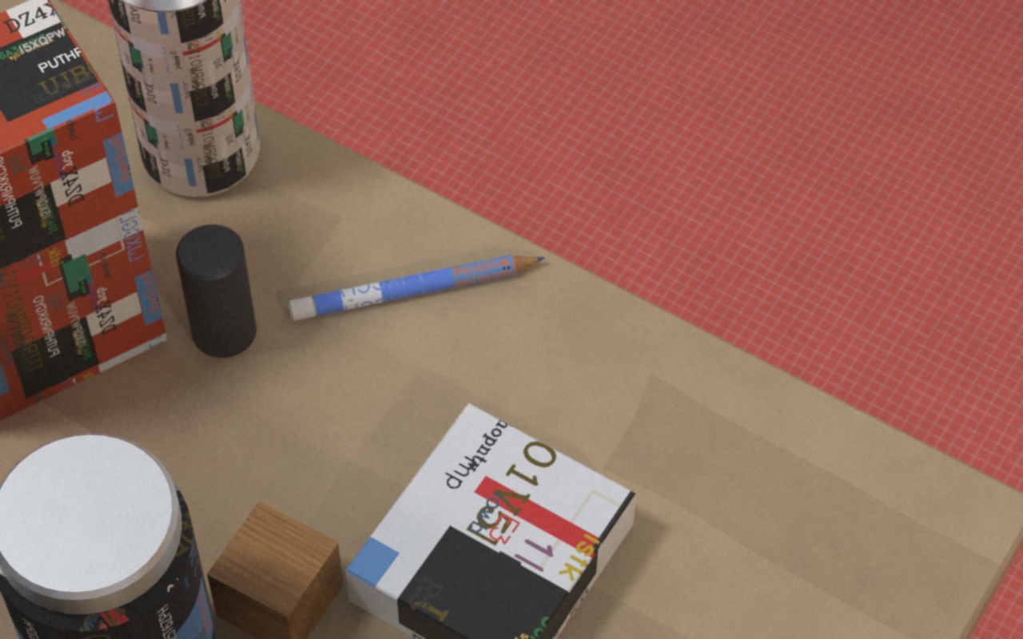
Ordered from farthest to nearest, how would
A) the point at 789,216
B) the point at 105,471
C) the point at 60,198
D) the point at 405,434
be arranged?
the point at 789,216 > the point at 405,434 > the point at 60,198 > the point at 105,471

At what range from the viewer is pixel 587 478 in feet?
3.113

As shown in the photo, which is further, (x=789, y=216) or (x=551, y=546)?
(x=789, y=216)

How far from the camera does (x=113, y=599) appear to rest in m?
0.806

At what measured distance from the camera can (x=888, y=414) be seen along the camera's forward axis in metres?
1.997

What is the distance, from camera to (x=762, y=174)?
2131 millimetres

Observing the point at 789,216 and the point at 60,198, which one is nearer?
the point at 60,198

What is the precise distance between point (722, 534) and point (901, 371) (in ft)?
3.547

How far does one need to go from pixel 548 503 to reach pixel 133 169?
0.261 m

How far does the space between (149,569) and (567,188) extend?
4.398 ft

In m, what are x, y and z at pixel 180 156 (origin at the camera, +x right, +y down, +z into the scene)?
(-0.143, -0.070, 1.028)

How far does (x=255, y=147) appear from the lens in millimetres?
1055

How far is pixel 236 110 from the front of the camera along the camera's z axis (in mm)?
1018

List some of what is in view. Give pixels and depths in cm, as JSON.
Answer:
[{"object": "pen", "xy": [408, 286], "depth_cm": 102.2}, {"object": "block", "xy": [276, 577], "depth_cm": 91.5}]

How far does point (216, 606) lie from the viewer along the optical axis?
3.079 ft

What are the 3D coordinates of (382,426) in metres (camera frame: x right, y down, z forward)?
(-0.054, 0.045, 0.994)

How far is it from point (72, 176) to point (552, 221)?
1222 mm

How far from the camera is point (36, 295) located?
0.942 metres
